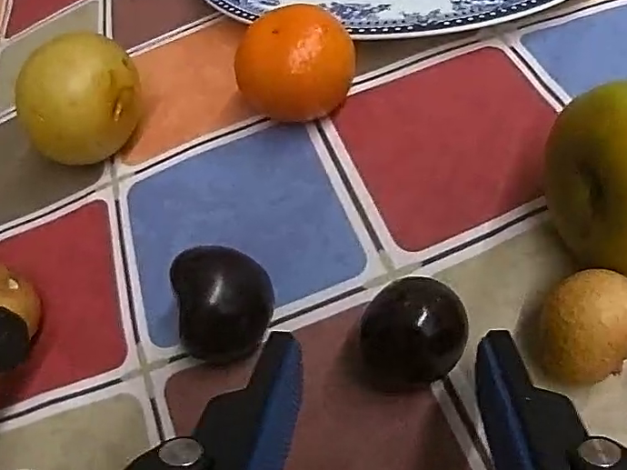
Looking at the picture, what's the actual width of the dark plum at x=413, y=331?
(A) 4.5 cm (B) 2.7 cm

B

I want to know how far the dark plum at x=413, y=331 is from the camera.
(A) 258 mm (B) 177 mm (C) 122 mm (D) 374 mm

C

